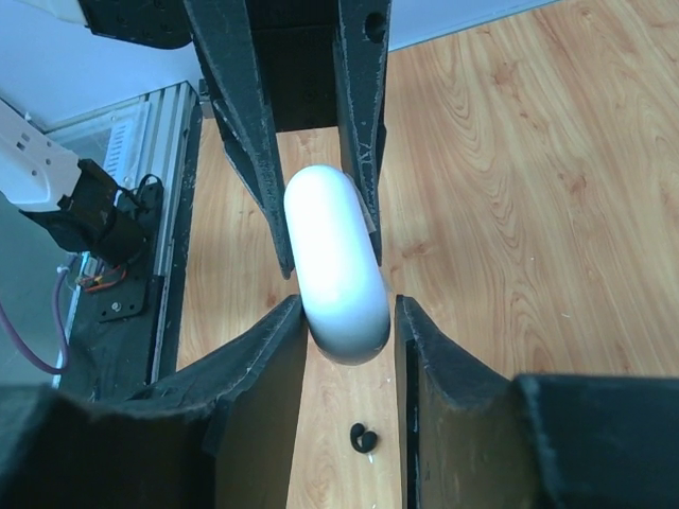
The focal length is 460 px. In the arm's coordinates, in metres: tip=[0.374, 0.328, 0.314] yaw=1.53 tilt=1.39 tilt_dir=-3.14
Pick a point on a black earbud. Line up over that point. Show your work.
Black earbud: at (364, 439)
Where the gripper would land: (346, 306)
Error right in the image: about -0.063 m, ignoring height (the point only appears right of the landing spot because of the viewpoint)
Error up in the image: about -0.005 m
Image right, in the arm's axes = (cos(yaw), sin(yaw)) = (cos(1.53), sin(1.53)) = (0.041, 0.999)
Image up, in the arm's axes = (-sin(yaw), cos(yaw)) = (-0.999, 0.041)
Move = error right * image right + error up * image up = -0.063 * (0.041, 0.999) + (-0.005) * (-0.999, 0.041) = (0.002, -0.063) m
Goal = tip + move = (0.374, 0.328) + (0.002, -0.063) = (0.376, 0.265) m
Length of the move = sqrt(0.002^2 + (-0.063)^2) = 0.063 m
Lined up before the move (within 0.02 m)? 0.063 >= 0.02, so no
